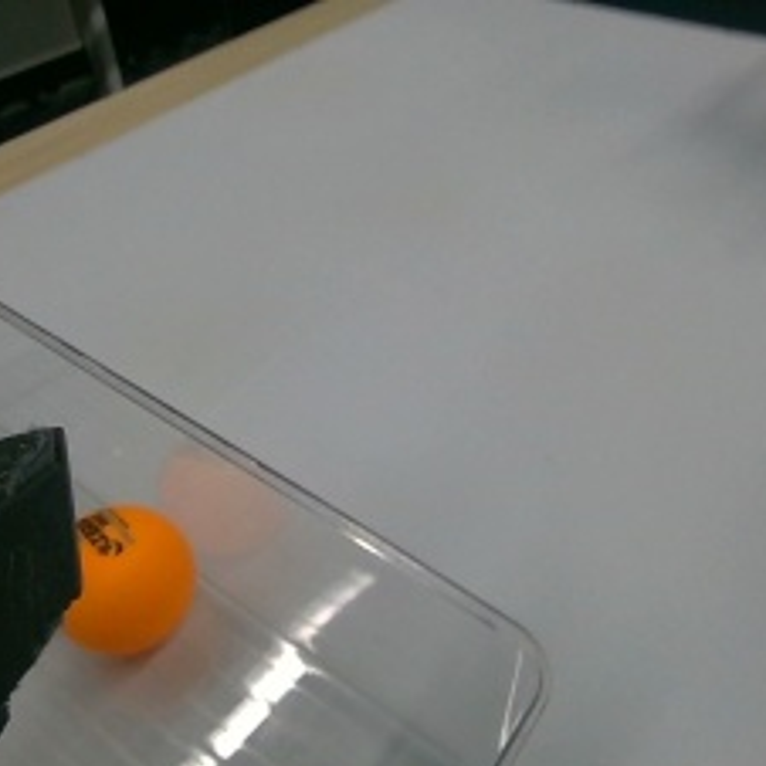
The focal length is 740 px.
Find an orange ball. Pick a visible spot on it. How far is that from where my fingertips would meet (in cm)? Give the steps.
Where the fingertips would meet: pixel (432, 455), depth: about 11.4 cm
Orange ball: pixel (127, 611), depth: about 19.3 cm
Forward = object depth - fingertip depth = 19.3 - 11.4 = 7.9 cm
Right of the fingertips: about -7.3 cm
Down from the fingertips: about 4.6 cm
Total distance = sqrt(forward^2 + right^2 + down^2) = sqrt(7.9^2 + (-7.3)^2 + 4.6^2) = 11.7 cm
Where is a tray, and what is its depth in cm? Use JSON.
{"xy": [337, 693], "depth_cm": 20.8}
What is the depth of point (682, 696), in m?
0.206
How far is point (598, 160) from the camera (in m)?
0.418
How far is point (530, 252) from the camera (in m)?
0.358
